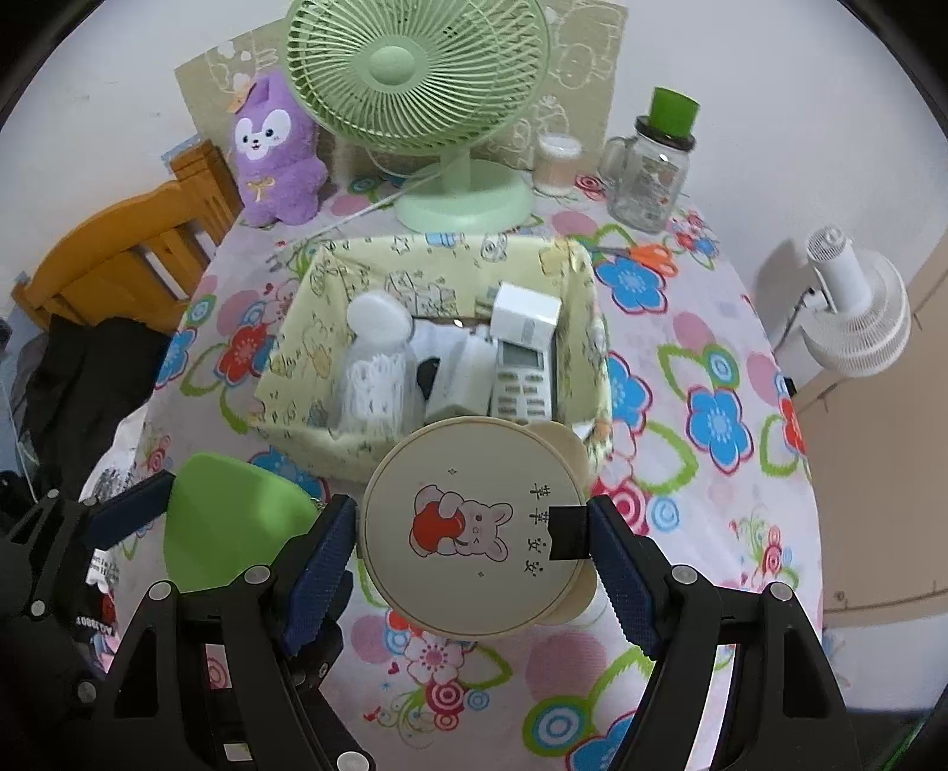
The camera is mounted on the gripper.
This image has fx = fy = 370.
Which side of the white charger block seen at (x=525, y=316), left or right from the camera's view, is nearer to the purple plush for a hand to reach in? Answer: Left
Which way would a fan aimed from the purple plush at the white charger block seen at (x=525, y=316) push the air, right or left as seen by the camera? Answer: Right
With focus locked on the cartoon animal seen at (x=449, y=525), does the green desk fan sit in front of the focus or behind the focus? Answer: Behind the focus
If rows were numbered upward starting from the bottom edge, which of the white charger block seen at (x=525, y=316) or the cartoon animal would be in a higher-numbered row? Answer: The white charger block
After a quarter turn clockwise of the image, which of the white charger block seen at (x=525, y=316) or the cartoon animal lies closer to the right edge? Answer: The white charger block
